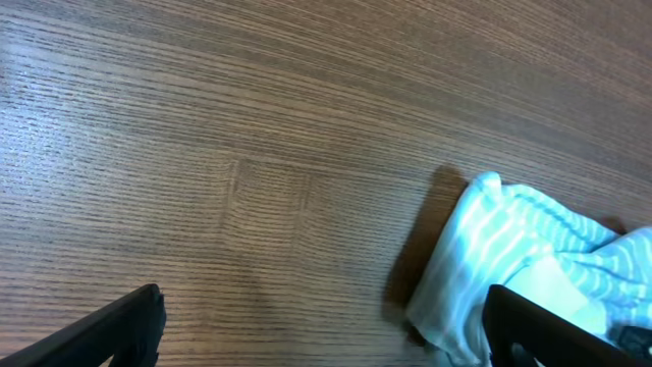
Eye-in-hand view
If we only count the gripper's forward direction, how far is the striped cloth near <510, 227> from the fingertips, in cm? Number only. 8.0
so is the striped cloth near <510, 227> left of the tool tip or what no
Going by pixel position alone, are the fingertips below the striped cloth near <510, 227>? yes
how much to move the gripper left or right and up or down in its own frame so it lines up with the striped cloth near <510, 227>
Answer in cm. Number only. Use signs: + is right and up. 10.1, -2.8
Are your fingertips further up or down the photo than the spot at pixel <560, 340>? up
